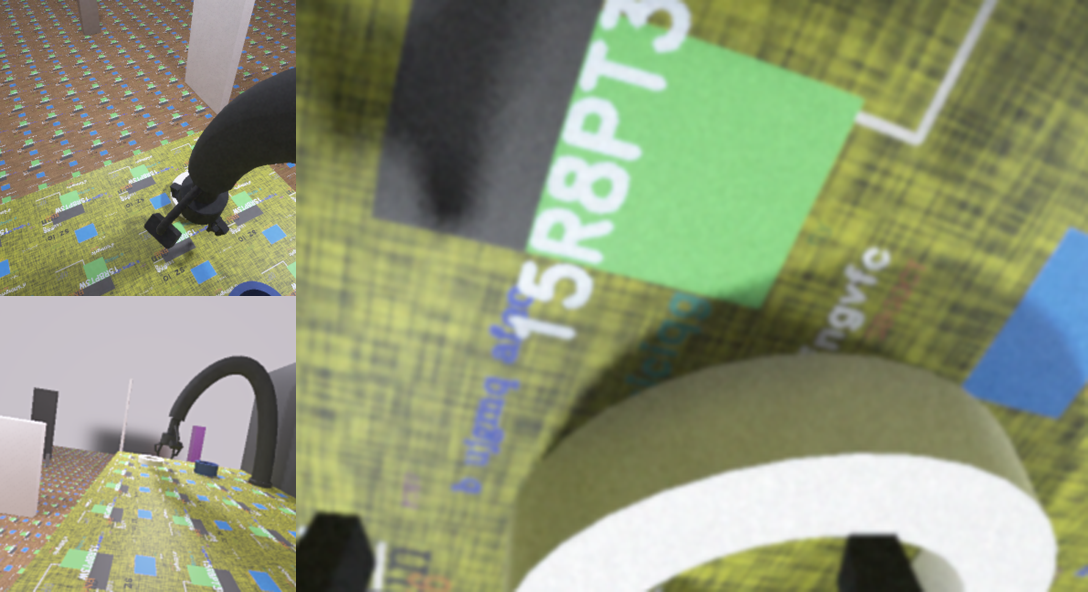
Query: What's the depth of the point at (967,24) in this frame?
A: 4.7 centimetres
B: 10.0 centimetres
Result: B
Query: Distance of the point at (554,133) from the lens?
A: 18.7 centimetres
B: 10.4 centimetres
C: 33.5 centimetres
Result: B
Query: What's the depth of the point at (865,177) in this frame?
A: 6.5 centimetres
B: 19.6 centimetres
C: 11.3 centimetres
D: 33.9 centimetres
Result: C
Query: What's the camera depth reading for the point at (1070,180)?
A: 11.6 centimetres
B: 23.9 centimetres
C: 5.6 centimetres
D: 49.3 centimetres
Result: A
Query: what depth is the point at (854,420) at
A: 11.9 centimetres
B: 19.0 centimetres
Result: A
